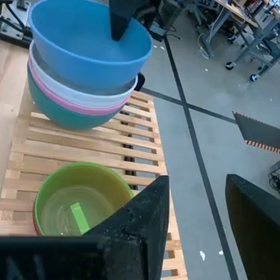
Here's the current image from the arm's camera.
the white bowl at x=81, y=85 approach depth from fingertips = 8.3 inches
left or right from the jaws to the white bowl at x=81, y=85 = left
